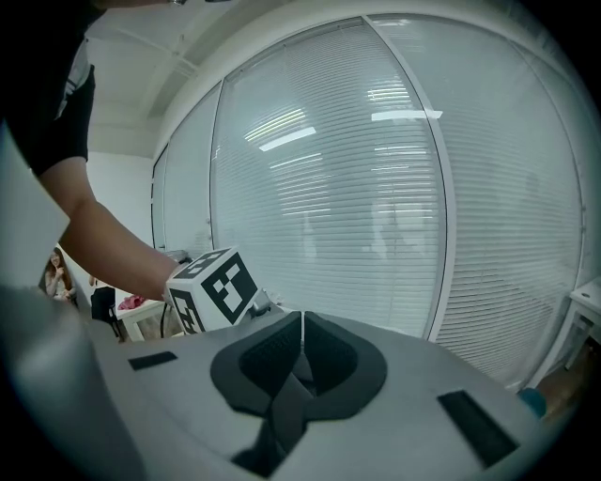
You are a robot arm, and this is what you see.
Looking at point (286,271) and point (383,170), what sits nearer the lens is point (383,170).
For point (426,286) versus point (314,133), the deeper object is point (314,133).
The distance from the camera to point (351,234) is 19.1 inches.
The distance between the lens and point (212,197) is 30.3 inches.
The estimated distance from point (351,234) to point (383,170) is 9.7 inches.
